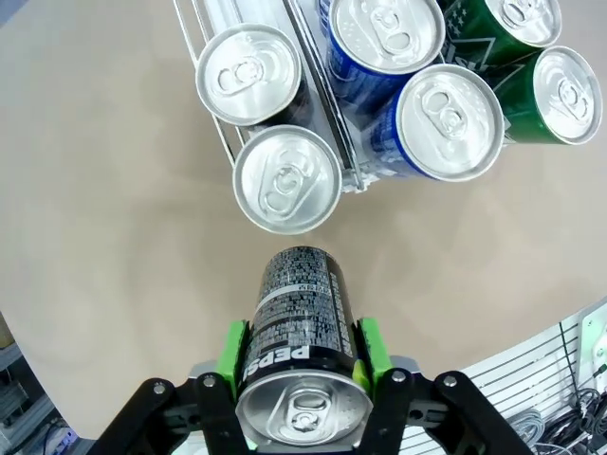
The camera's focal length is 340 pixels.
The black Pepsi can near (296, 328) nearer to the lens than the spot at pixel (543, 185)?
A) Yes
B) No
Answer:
A) Yes
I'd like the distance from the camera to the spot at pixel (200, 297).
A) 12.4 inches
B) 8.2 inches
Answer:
A) 12.4 inches
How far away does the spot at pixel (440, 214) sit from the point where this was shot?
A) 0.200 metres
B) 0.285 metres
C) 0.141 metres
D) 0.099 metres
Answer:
B) 0.285 metres
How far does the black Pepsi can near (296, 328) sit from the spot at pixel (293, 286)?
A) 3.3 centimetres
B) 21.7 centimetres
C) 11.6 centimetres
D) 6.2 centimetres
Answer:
A) 3.3 centimetres
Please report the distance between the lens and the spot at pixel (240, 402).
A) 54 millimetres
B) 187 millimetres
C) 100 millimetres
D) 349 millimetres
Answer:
C) 100 millimetres
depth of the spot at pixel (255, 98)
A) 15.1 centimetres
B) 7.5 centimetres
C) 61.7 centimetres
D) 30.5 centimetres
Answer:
A) 15.1 centimetres
